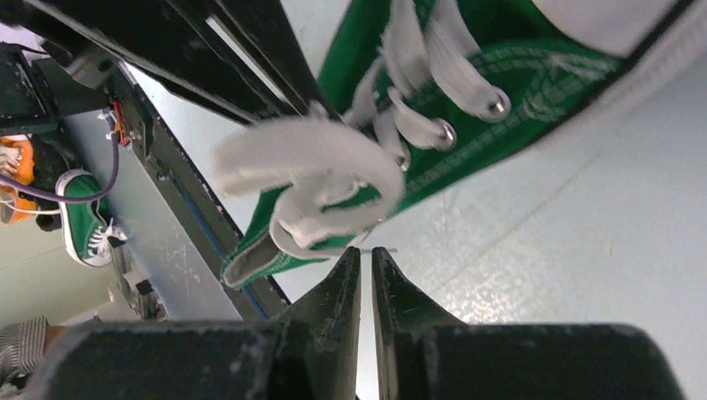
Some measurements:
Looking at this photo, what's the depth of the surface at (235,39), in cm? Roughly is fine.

Close to 10 cm.

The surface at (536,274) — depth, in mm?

166 mm, roughly.

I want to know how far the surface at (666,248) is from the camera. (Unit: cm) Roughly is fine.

About 13 cm from the camera.

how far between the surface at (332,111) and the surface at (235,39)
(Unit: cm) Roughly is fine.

3 cm or so.

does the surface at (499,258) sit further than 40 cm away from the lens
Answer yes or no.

No.

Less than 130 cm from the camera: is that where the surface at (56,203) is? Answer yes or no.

Yes.

